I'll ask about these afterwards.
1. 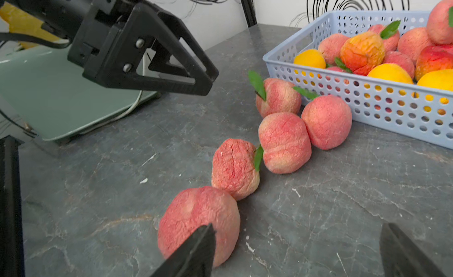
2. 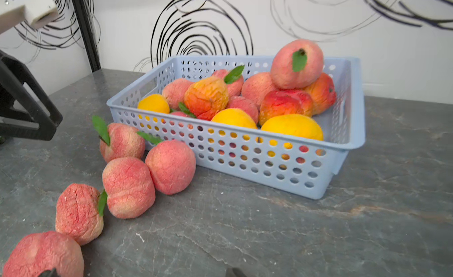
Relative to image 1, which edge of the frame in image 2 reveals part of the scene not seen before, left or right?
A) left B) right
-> B) right
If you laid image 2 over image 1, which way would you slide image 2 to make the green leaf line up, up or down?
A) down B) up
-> B) up
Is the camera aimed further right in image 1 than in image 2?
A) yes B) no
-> B) no
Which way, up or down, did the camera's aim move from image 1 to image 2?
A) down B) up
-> B) up
